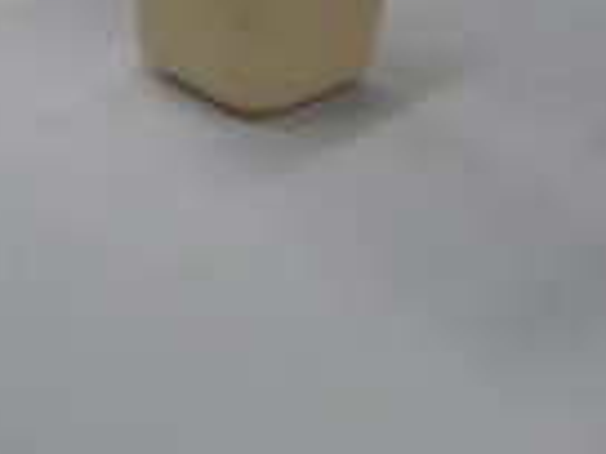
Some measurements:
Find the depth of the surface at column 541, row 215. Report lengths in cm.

35.5 centimetres

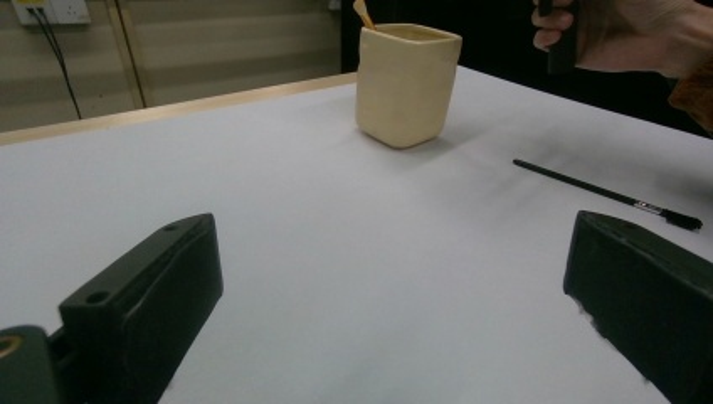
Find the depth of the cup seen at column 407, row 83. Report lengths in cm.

34.7 centimetres

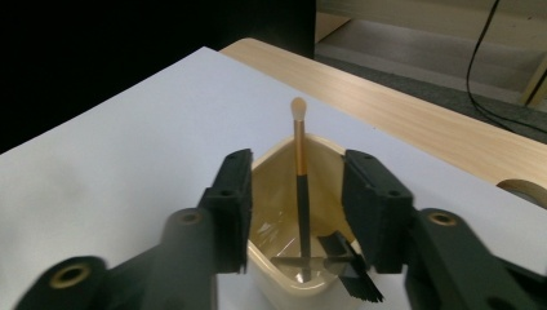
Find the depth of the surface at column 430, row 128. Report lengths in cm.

34.2 centimetres

